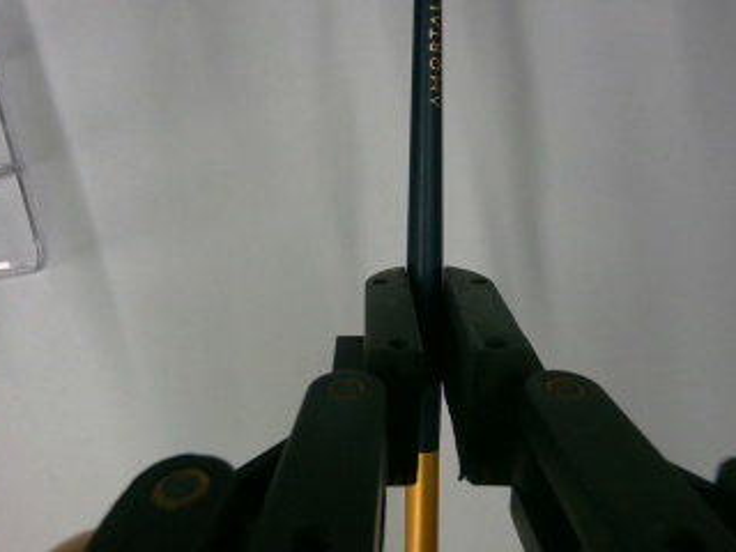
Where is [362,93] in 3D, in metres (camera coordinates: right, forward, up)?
(-0.002, 0.175, 0.064)

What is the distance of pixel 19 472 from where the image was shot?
24.1cm

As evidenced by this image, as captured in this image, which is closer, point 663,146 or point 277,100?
point 663,146

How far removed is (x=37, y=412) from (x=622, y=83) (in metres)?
0.276

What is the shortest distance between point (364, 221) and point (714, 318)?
12.3 cm

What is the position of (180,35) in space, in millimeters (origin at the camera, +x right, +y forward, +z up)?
(-70, 186, 90)

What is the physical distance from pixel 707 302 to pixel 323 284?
5.21 inches

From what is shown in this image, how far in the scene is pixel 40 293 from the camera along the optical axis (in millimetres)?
220

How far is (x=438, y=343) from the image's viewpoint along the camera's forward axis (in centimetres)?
9.1

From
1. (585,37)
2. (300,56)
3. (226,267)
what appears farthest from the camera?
(226,267)

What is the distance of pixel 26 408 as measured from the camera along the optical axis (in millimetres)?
233

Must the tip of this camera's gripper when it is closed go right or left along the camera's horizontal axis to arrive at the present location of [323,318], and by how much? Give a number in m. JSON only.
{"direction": "left", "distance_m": 0.031}

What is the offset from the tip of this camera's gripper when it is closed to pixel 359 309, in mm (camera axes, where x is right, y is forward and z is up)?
(-17, 76, -6)

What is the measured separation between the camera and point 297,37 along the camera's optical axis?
0.579 feet

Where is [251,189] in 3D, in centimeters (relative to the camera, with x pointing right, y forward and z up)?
(-4.4, 19.0, 3.3)

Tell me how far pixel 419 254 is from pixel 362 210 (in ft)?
0.300

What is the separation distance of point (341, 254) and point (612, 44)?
4.47 inches

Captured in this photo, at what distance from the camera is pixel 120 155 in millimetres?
200

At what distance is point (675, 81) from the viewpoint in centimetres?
15.2

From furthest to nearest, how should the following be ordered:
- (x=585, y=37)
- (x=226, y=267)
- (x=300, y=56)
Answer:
(x=226, y=267) > (x=300, y=56) > (x=585, y=37)

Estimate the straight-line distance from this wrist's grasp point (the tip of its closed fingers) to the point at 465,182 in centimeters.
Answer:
7.4

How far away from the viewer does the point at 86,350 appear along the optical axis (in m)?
0.220

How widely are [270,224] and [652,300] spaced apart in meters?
0.138

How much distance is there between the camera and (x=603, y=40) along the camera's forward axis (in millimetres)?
155

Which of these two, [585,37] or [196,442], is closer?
[585,37]

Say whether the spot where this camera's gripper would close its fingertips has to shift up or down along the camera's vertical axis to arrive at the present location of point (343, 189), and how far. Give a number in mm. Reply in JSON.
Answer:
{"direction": "up", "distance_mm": 38}

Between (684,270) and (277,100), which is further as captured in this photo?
(277,100)
